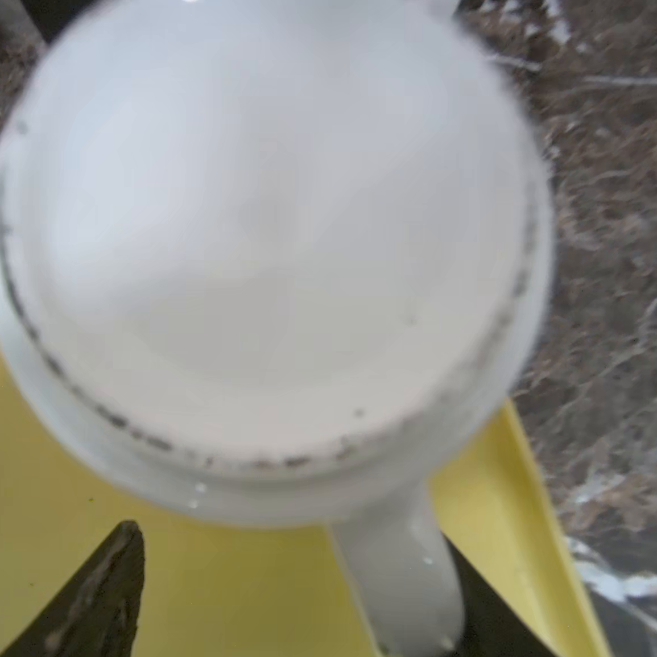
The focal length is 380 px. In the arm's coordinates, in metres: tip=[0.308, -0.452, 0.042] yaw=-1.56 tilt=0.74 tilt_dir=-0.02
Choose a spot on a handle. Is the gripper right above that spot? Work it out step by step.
Handle: at (392, 552)
Spot straight below the gripper: (267, 530)
Offset right in the image ≈ 0.017 m
Offset up in the image ≈ 0.009 m (measured in the arm's xy plane; from this camera angle, the point appears below the landing spot)
Image right, in the arm's axes = (cos(yaw), sin(yaw)) = (cos(-1.56), sin(-1.56)) = (0.011, -1.000)
Image up, in the arm's axes = (-sin(yaw), cos(yaw)) = (1.000, 0.011)
Move = offset right × image right + offset up × image up = 0.017 × (0.011, -1.000) + 0.009 × (1.000, 0.011) = (0.009, -0.017) m
Target = tip + move = (0.308, -0.452) + (0.009, -0.017) = (0.317, -0.469) m
Distance to move = √(0.009² + (-0.017)²) = 0.019 m
Lined up (within 0.02 m)? 0.019 < 0.02, so yes
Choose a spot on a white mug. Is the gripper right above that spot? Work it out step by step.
White mug: at (267, 218)
Spot straight below the gripper: (267, 530)
Offset right in the image ≈ -0.001 m
Offset up in the image ≈ 0.049 m
Image right, in the arm's axes = (cos(yaw), sin(yaw)) = (cos(-1.56), sin(-1.56)) = (0.011, -1.000)
Image up, in the arm's axes = (-sin(yaw), cos(yaw)) = (1.000, 0.011)
Move = offset right × image right + offset up × image up = -0.001 × (0.011, -1.000) + 0.049 × (1.000, 0.011) = (0.049, 0.002) m
Target = tip + move = (0.308, -0.452) + (0.049, 0.002) = (0.357, -0.450) m
Distance to move = √(0.049² + 0.002²) = 0.049 m
Lined up (within 0.02 m)? 0.049 ≥ 0.02, so no
